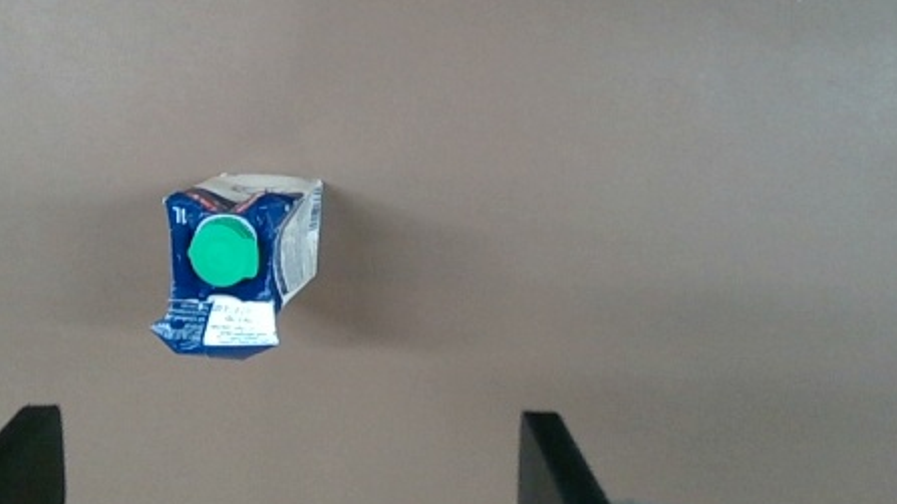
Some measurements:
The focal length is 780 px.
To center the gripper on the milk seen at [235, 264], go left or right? Left.
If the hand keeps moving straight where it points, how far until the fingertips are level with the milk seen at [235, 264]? 20.5 cm.
